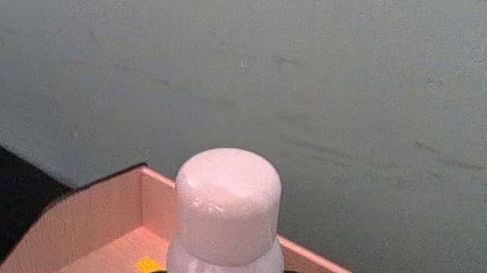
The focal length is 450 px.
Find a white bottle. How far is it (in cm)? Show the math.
Location: (225, 266)
Endpoints: (167, 268), (283, 264)
Size in pixels = sqrt((283 - 167)^2 + (268 - 264)^2) = 116 px
True size ≈ 3.8 cm
Distance from the camera = focal length * true size / size in pixels = 450 * 3.8 / 116 = 14.7 cm
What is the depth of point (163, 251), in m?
0.342
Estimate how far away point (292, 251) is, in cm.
26.5
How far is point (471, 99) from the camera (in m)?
0.256
